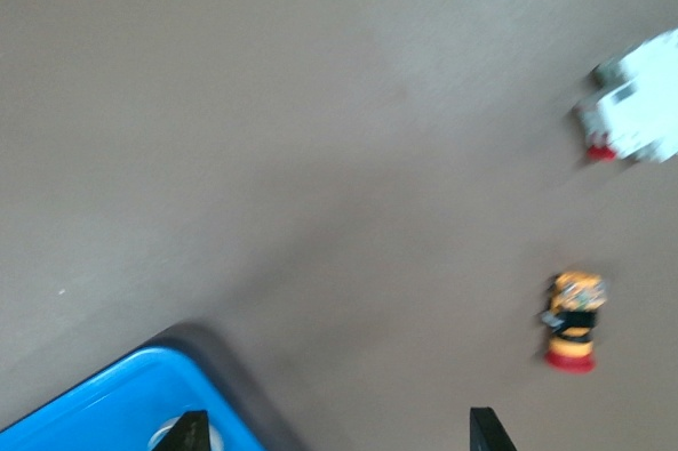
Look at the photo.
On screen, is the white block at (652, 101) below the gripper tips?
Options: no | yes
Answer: no
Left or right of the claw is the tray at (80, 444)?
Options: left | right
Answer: left
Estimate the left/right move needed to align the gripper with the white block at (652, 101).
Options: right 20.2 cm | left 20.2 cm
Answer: right 20.2 cm
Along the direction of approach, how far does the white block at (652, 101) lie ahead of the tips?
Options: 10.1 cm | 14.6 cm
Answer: 14.6 cm
